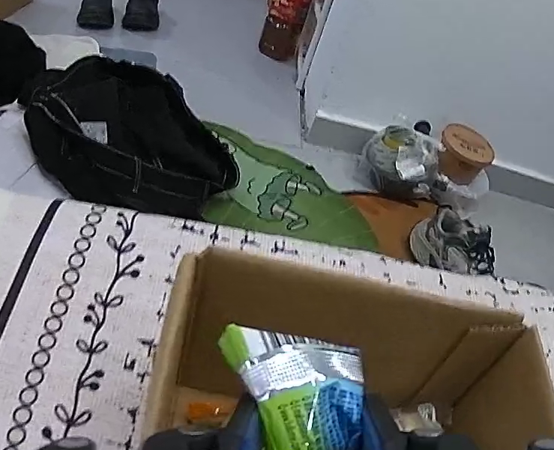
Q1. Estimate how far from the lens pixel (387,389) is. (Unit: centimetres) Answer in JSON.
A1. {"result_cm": 26.4}

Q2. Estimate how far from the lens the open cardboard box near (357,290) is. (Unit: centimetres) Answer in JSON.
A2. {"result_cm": 22.6}

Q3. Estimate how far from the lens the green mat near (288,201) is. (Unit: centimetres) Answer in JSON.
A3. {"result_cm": 116.6}

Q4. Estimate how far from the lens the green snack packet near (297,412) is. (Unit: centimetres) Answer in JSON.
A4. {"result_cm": 13.1}

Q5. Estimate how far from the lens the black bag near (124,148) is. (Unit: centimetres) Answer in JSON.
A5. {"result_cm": 86.8}

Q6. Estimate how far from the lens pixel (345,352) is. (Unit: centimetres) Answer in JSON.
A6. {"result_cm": 14.9}

